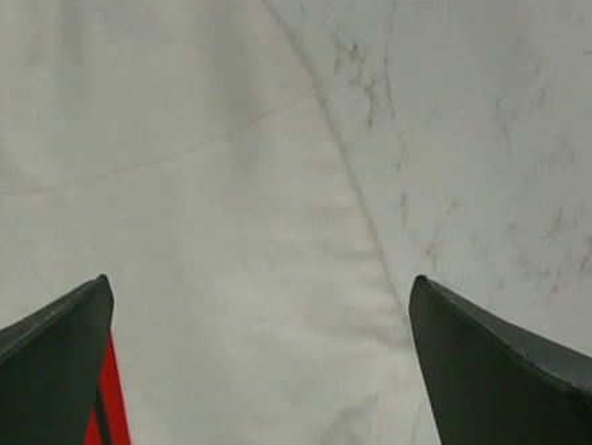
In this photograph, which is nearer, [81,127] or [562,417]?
[562,417]

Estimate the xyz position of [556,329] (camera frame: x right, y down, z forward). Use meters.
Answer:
(0.162, 0.067, 0.337)

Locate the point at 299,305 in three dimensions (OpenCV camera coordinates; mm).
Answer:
(2, 47, 303)

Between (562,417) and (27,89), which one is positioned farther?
(27,89)

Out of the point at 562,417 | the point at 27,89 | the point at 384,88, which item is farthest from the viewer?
the point at 384,88

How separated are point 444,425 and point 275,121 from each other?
0.191 meters

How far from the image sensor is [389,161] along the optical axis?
0.297 m

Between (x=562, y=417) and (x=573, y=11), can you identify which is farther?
(x=573, y=11)

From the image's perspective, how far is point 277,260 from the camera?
0.970ft

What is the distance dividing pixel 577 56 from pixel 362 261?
0.554 feet

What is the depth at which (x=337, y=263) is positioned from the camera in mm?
302

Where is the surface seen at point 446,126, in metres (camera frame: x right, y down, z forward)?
(0.084, -0.054, 0.299)

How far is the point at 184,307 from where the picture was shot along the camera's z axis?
0.291m

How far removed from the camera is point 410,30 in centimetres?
28.6

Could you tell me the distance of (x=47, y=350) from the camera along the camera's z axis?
0.104m

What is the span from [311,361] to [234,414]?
0.055 m

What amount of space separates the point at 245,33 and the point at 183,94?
45mm

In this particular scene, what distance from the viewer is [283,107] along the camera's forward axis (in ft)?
0.920

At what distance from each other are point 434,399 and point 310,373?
0.187 metres

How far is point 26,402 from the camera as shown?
0.309 ft

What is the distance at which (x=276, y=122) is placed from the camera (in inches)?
11.08

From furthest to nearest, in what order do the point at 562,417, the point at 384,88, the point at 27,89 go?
1. the point at 384,88
2. the point at 27,89
3. the point at 562,417
